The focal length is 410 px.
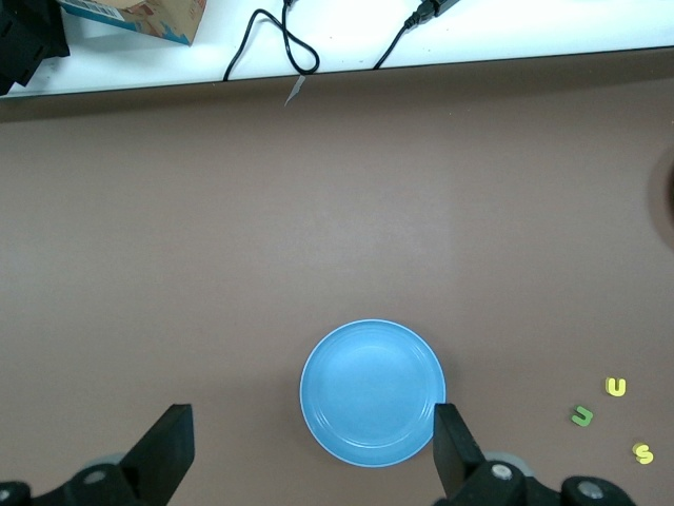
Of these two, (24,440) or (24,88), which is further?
(24,88)

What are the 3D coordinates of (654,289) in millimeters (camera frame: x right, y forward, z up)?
(451, 580, -45)

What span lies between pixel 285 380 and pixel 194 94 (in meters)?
0.45

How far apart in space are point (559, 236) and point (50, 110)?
791 millimetres

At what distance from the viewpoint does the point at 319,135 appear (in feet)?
2.00

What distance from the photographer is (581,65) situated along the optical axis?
2.010 ft

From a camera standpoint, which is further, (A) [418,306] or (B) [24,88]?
(B) [24,88]

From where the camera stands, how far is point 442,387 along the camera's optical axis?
1.813ft

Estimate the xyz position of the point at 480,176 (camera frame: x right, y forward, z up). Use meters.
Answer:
(0.207, 0.600, 0.120)

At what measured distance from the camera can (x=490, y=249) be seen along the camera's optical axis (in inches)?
23.25

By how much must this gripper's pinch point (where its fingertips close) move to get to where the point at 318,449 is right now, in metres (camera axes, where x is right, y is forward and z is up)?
(-0.020, 0.408, -0.207)

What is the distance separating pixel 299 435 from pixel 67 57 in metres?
0.67

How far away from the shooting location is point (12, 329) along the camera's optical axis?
59.4 cm

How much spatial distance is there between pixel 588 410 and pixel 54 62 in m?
0.95

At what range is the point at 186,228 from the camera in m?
0.60

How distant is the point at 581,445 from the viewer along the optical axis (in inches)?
22.20

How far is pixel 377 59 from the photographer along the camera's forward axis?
623mm

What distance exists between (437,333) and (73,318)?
0.53 metres

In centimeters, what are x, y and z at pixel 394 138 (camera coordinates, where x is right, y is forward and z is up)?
(8.1, 60.8, 17.8)

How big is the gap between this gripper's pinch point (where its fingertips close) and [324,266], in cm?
43.3

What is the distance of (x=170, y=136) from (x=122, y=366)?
13.63 inches

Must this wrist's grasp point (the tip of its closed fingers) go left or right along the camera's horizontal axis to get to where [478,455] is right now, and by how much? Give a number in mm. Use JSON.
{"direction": "right", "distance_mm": 50}

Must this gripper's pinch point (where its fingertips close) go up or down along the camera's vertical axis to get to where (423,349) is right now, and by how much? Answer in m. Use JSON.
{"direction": "down", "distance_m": 0.064}

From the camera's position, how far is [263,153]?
2.001 ft
